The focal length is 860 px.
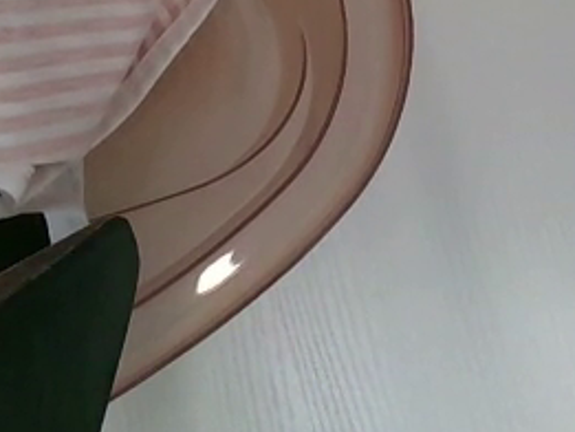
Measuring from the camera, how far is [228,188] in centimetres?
32.1

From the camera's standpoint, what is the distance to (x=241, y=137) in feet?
1.115

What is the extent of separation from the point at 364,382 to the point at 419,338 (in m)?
0.031

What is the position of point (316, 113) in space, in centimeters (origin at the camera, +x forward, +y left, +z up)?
(30.9, -1.1, 3.7)

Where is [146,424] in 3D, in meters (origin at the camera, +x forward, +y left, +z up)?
(0.361, 0.055, -0.082)

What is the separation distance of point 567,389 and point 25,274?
0.334 m

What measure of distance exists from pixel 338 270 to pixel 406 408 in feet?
0.221

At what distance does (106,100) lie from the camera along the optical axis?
31.4cm

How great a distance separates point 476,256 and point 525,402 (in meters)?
0.070

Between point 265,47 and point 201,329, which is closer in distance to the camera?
point 201,329

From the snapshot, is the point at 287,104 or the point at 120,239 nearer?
the point at 120,239

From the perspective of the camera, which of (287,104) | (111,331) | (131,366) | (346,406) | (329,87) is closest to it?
(111,331)

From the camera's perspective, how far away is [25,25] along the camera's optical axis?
0.280 metres

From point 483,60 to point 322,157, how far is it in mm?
156

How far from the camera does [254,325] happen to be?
14.71 inches

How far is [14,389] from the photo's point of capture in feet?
0.354

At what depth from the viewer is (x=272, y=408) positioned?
1.219ft

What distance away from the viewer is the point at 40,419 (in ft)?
0.379

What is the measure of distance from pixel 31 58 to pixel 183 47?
81 mm

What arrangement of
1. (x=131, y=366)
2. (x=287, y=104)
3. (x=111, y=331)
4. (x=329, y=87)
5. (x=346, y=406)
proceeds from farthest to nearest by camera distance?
1. (x=346, y=406)
2. (x=287, y=104)
3. (x=329, y=87)
4. (x=131, y=366)
5. (x=111, y=331)

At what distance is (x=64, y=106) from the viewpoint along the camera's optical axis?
299 millimetres

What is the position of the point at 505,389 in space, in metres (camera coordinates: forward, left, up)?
(0.393, -0.100, -0.079)

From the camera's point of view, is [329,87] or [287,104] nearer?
[329,87]
